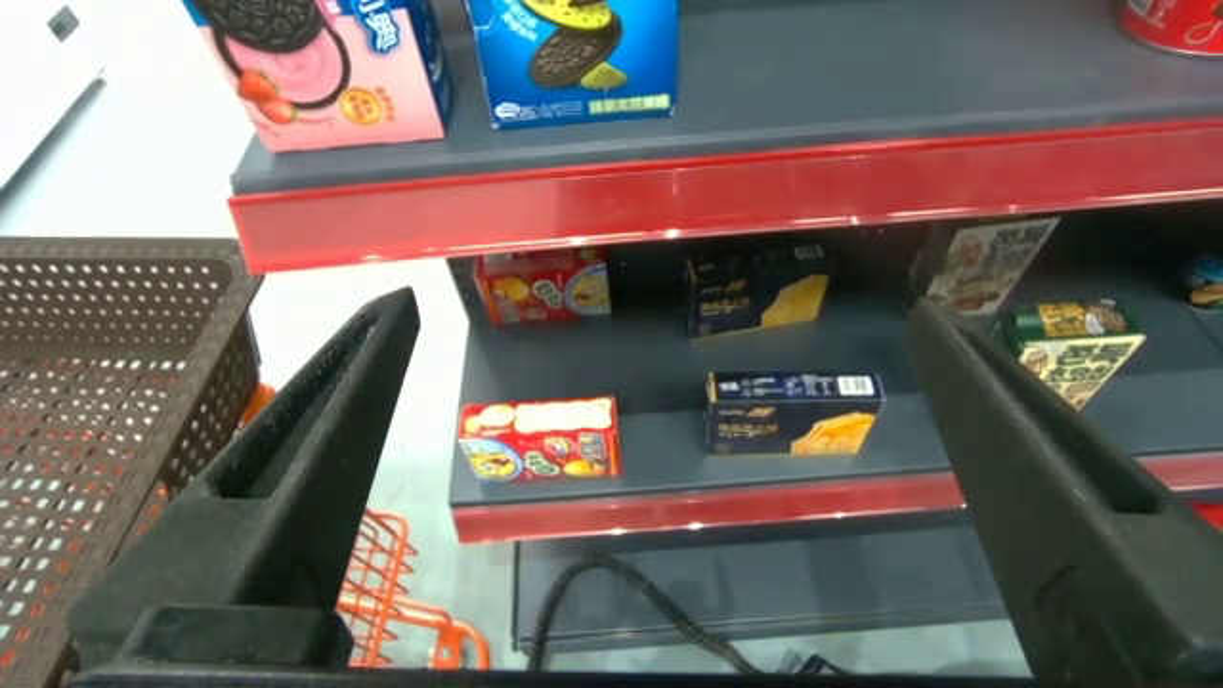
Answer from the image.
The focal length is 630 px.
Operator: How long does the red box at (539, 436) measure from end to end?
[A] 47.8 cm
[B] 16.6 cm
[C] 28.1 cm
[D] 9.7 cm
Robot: B
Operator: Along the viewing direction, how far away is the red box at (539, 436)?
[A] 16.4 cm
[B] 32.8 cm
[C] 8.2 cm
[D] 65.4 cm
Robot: D
